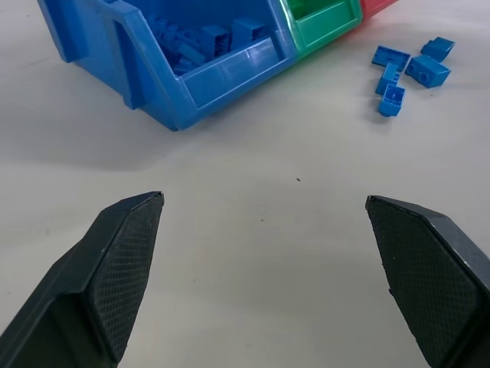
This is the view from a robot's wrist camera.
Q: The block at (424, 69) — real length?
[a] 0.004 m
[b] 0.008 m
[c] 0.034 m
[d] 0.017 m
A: c
